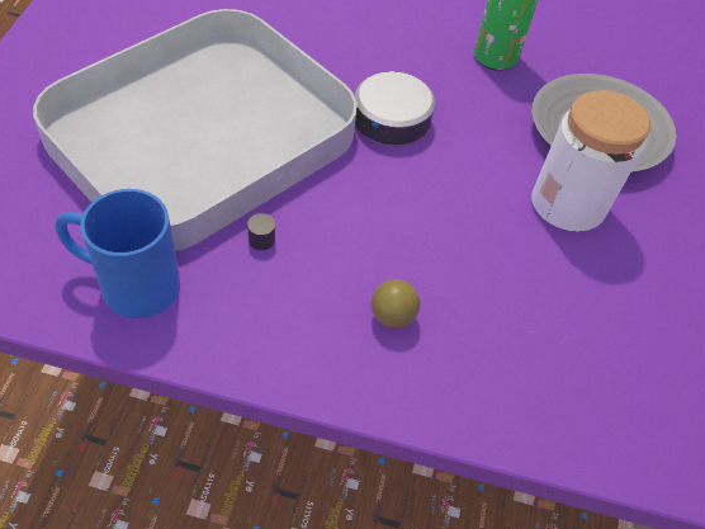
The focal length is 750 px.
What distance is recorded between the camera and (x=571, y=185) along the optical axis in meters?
0.705

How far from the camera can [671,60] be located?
0.930 meters

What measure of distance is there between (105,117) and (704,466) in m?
0.657

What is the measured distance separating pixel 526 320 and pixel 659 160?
24.7cm

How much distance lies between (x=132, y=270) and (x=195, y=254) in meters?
0.109

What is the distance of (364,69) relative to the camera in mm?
877

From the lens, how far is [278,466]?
126.9cm

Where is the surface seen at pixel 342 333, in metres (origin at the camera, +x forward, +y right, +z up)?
(0.660, -0.009, -0.061)

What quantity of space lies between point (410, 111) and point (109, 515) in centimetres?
83.5

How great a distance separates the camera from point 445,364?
65.1cm

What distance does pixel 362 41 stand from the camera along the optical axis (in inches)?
35.72

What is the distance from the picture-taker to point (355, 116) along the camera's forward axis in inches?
30.61

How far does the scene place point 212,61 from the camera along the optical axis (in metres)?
0.860

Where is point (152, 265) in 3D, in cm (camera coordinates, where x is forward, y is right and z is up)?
(60.2, -16.3, -0.1)

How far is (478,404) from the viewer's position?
2.069 ft

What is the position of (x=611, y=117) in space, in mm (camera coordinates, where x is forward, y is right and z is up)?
(675, 226, 128)
